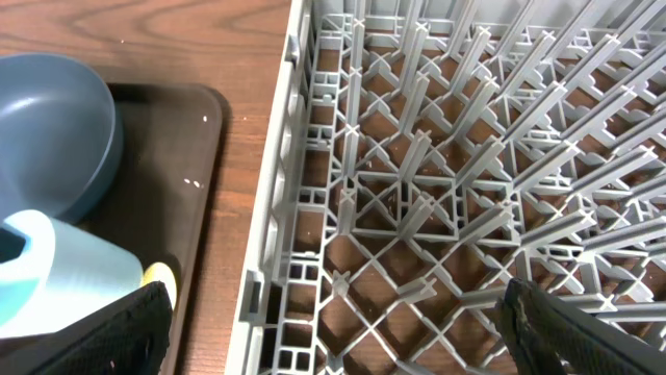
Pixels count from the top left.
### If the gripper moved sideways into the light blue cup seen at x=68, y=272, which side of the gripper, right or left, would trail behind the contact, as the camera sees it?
right

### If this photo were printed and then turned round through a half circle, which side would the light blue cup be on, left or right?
right

